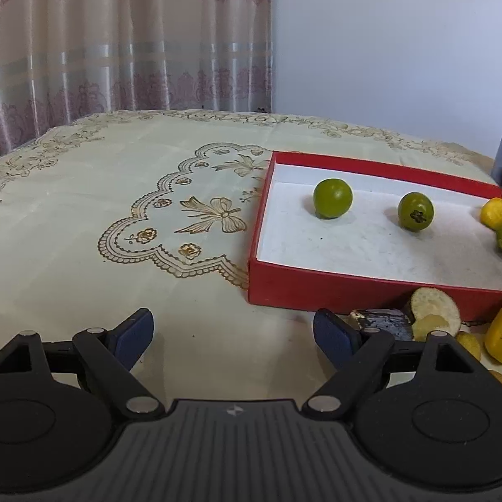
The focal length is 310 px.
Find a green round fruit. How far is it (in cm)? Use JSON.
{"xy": [332, 195], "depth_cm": 25.0}
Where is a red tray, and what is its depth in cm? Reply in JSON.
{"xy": [299, 250], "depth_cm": 22.9}
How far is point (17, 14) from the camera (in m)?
0.465
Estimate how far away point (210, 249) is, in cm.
23.2
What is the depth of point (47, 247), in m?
0.232
